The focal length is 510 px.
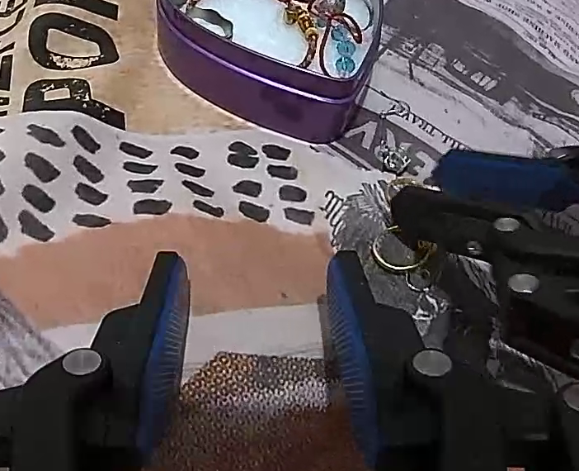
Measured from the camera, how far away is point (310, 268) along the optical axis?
0.16 metres

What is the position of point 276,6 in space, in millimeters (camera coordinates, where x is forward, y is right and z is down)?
(206, -5, -100)

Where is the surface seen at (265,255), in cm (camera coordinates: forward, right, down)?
(15.9, -0.7, 0.6)

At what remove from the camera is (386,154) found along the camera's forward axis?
0.663 feet

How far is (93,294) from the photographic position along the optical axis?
0.12 m

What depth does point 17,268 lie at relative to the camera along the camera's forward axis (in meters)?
0.12

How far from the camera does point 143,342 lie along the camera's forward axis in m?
0.09

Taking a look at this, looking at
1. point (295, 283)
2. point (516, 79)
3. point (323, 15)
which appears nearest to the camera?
point (295, 283)

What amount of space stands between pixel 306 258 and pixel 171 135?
0.232 ft

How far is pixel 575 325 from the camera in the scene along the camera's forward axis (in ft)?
0.31

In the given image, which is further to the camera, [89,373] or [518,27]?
[518,27]

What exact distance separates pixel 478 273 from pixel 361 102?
0.295ft

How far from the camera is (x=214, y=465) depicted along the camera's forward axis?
4.30 inches

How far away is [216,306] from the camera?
13.3 centimetres

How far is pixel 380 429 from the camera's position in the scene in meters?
0.07

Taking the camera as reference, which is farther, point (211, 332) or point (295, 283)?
point (295, 283)

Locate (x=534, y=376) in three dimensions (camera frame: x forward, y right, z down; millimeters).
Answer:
(153, 82, 50)

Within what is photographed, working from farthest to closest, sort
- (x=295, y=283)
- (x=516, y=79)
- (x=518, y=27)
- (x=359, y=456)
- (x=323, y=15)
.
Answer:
(x=518, y=27) → (x=516, y=79) → (x=323, y=15) → (x=295, y=283) → (x=359, y=456)

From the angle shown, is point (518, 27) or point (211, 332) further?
point (518, 27)

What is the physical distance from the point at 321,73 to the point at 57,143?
95 mm

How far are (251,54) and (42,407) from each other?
14.3 centimetres

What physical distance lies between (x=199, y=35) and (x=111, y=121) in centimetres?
4.7

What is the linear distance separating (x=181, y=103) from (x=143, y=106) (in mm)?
16
